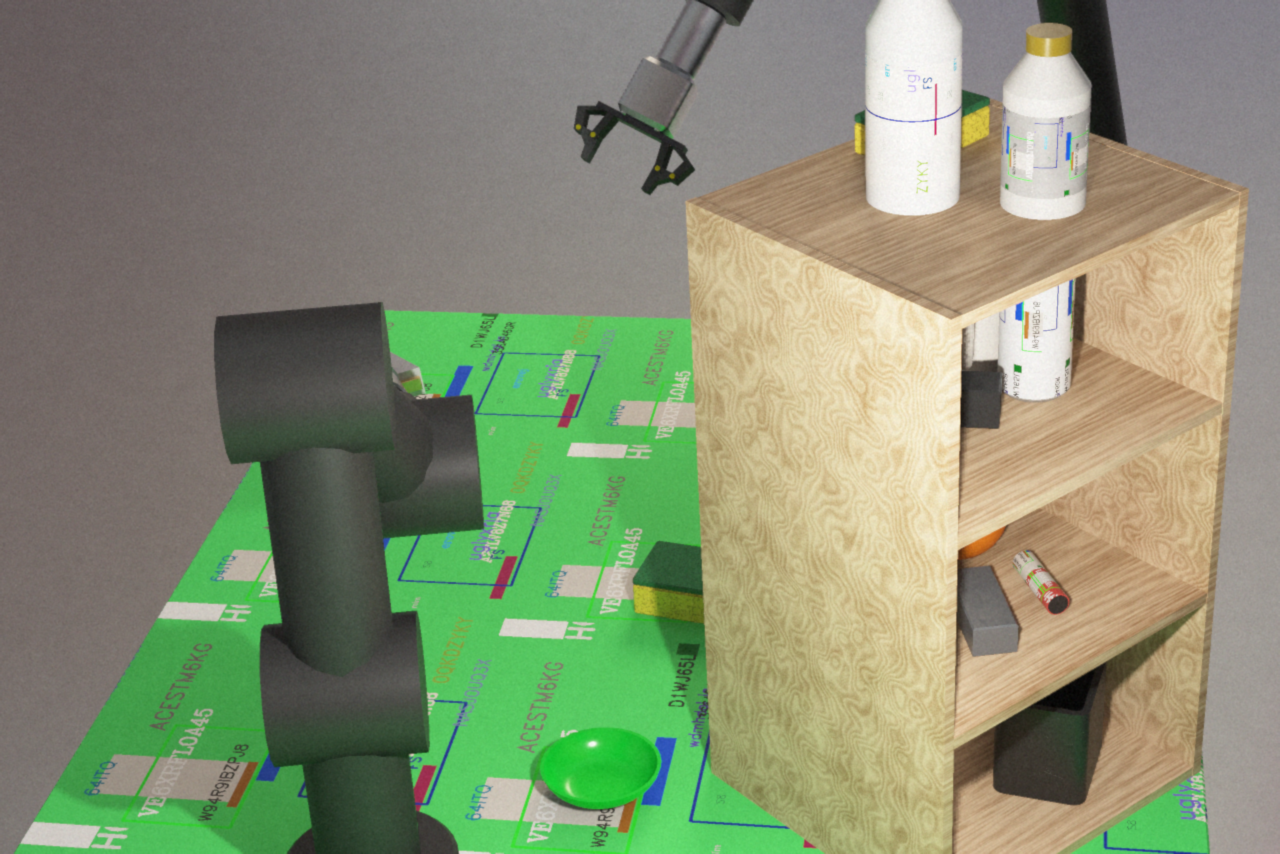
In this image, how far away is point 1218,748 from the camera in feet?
10.690

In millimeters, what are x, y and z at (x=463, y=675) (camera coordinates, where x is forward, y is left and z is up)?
(2000, 153, -215)

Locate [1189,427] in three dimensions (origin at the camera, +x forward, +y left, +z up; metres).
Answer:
(1.649, -0.393, 0.000)

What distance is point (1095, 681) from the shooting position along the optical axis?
1785 mm

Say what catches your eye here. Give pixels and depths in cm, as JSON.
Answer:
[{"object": "block", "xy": [984, 613], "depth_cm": 169.1}, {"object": "bin", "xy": [1053, 743], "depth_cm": 176.7}]

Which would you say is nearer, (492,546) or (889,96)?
(889,96)

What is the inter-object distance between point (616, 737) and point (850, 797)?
0.244 meters

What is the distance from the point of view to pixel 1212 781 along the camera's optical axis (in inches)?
125.78

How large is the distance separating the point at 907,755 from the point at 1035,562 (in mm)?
211

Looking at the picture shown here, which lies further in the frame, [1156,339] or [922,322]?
[1156,339]

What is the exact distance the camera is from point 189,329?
15.092 feet

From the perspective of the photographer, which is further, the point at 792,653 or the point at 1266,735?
the point at 1266,735

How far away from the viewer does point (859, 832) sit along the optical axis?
5.645 feet

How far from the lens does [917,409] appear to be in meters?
1.494

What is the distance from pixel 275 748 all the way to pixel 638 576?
51.2 cm

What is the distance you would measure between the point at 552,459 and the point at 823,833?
2.182 ft

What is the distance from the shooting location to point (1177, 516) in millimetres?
1741

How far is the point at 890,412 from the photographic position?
1.518 meters
